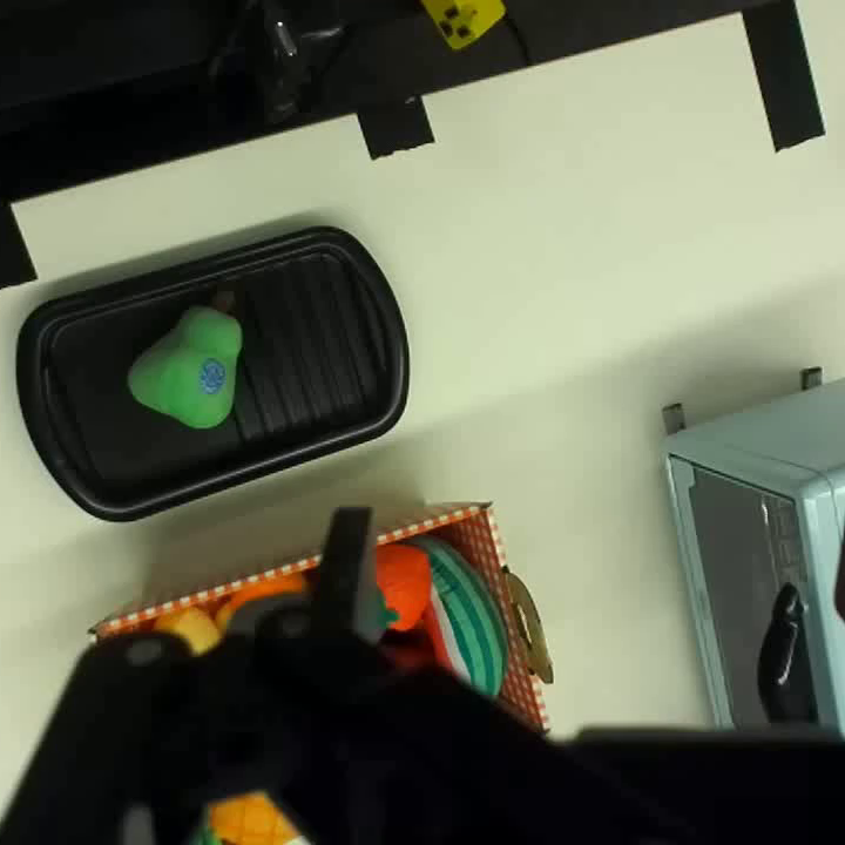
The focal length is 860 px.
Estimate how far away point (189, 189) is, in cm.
58.6
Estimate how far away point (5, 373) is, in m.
0.58
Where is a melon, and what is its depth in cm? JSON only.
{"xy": [474, 628], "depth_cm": 55.0}
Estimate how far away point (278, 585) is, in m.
0.58
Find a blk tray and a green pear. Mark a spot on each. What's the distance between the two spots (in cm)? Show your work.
Blk tray: at (304, 342), depth ≈ 61.7 cm
Green pear: at (187, 370), depth ≈ 54.2 cm
Offset in the image plane ≈ 6.7 cm
Depth offset = 61.7 - 54.2 = 7.5 cm
Distance = sqrt(offset in the image plane^2 + depth offset^2) = sqrt(6.7^2 + 7.5^2) = 10.1 cm
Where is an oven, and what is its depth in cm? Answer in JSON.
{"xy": [826, 446], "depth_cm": 54.9}
